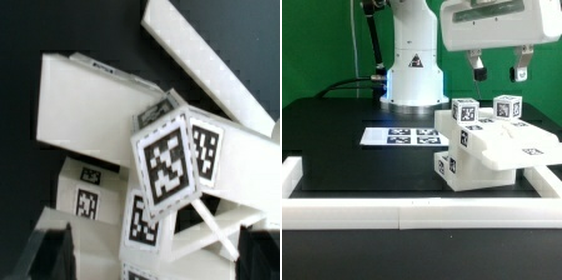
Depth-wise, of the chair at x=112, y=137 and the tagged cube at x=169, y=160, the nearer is the tagged cube.
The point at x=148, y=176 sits 10 cm from the camera.
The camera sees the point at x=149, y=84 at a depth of 20 cm.
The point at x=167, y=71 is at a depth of 23 cm.
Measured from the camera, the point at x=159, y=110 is 11 cm away.
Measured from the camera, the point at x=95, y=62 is 21 cm away.
